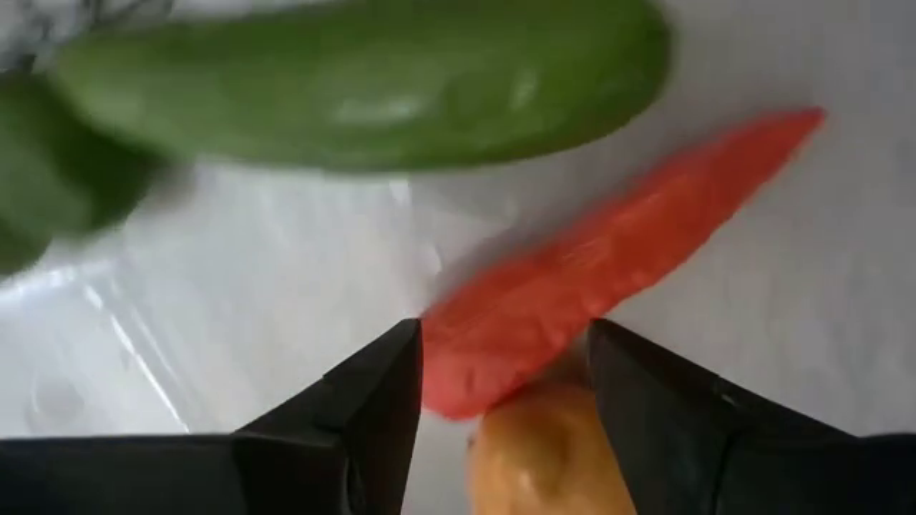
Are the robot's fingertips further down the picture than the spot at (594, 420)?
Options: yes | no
no
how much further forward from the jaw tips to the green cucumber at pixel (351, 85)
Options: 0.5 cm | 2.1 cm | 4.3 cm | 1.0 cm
2.1 cm
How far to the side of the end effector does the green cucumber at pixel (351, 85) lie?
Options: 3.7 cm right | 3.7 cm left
3.7 cm left
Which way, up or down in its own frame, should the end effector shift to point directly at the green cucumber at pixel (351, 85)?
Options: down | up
up
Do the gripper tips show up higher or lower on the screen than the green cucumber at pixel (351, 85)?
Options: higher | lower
lower
